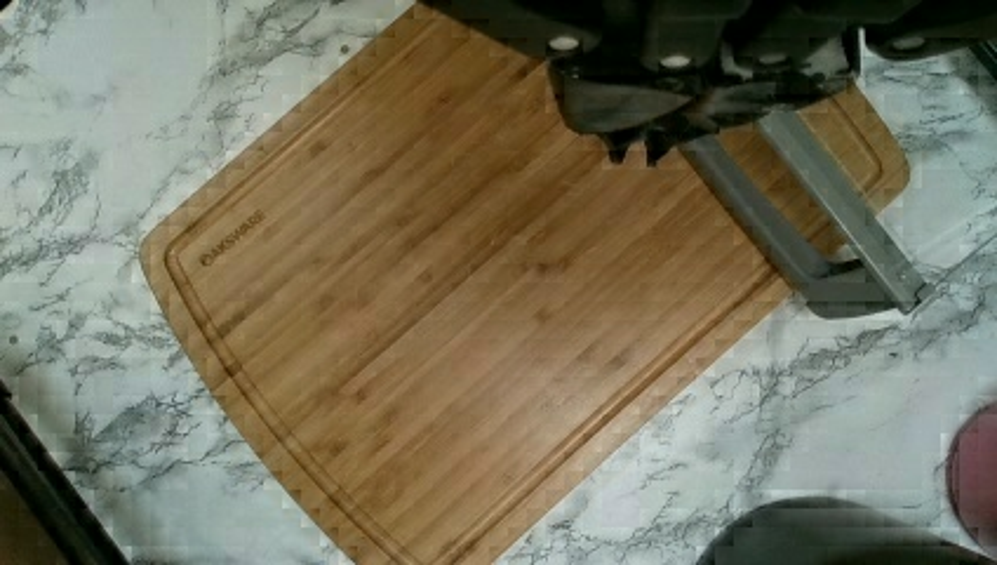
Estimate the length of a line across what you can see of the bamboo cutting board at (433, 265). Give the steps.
True size ≈ 29.2 cm
Endpoints: (297, 106), (600, 460)
Size in the image = sqrt((600 - 297)^2 + (460 - 106)^2) = 466 px
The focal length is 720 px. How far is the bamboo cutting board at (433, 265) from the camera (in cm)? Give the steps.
Distance from the camera = focal length * true size / size in the image = 720 * 29.2 / 466 = 45.1 cm
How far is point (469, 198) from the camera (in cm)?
45.5
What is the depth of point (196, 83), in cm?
47.7
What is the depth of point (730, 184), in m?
0.43
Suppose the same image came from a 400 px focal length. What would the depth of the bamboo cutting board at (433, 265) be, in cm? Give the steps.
Distance from the camera = focal length * true size / size in the image = 400 * 29.2 / 466 = 25.1 cm
